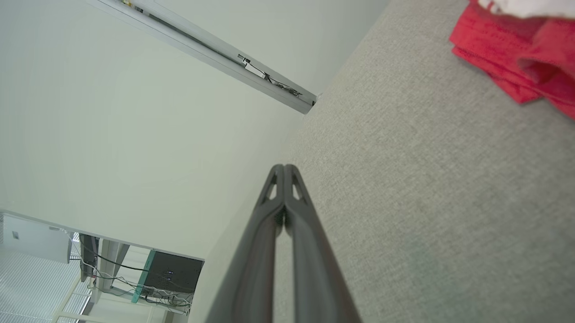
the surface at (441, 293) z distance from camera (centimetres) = 11.5
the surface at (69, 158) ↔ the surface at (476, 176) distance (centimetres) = 103.6
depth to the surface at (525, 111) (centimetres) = 11.1
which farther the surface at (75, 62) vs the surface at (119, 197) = surface at (119, 197)
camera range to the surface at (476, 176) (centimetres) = 12.1
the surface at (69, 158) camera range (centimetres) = 72.1
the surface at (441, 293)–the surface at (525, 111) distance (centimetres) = 10.7
